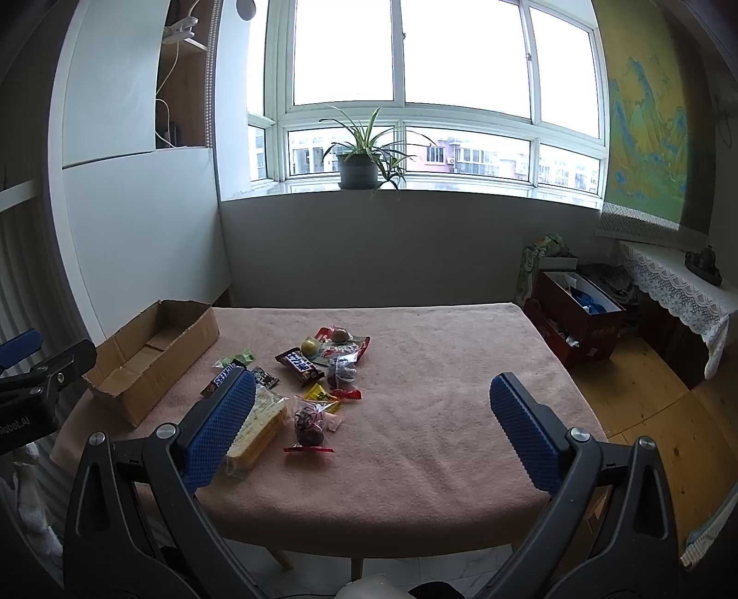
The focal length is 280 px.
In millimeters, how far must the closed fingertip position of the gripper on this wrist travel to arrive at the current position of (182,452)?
90

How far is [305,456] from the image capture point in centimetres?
26.8

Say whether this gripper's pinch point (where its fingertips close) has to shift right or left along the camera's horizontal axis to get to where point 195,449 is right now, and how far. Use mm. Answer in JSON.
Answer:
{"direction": "left", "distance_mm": 52}

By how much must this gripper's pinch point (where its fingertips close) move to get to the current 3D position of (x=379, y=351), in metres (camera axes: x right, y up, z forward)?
(0.014, -0.060, 0.315)

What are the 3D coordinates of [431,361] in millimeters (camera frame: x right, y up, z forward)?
(93, -109, 417)

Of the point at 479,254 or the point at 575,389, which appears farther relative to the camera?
the point at 479,254

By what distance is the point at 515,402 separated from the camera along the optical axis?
85mm

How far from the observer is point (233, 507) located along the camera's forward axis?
0.197m

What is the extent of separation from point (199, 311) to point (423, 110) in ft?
5.053

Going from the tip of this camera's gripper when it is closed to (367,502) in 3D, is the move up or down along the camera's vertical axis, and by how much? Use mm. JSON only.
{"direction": "down", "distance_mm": 169}

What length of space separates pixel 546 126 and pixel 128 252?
217.4 cm

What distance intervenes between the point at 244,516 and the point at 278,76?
1855 millimetres

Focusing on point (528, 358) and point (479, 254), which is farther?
point (479, 254)

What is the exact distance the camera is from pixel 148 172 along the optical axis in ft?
1.616

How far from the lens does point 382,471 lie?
25.3 cm

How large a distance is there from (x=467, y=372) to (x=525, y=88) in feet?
6.245

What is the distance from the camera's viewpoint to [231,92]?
807 mm

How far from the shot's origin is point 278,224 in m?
0.919

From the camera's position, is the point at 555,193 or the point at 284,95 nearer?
the point at 284,95

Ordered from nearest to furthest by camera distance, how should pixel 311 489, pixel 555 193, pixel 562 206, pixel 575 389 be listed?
pixel 311 489 → pixel 575 389 → pixel 562 206 → pixel 555 193

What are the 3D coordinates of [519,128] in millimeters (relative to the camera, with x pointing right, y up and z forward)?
(937, 1018, 1389)

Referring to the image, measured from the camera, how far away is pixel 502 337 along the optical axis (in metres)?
0.458

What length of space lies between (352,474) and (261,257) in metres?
0.868

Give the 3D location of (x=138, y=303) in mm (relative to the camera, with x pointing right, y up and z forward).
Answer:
(-541, -31, 500)

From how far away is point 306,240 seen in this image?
944mm

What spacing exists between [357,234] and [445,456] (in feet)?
2.557

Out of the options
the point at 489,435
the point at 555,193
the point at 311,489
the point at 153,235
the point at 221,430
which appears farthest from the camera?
the point at 555,193
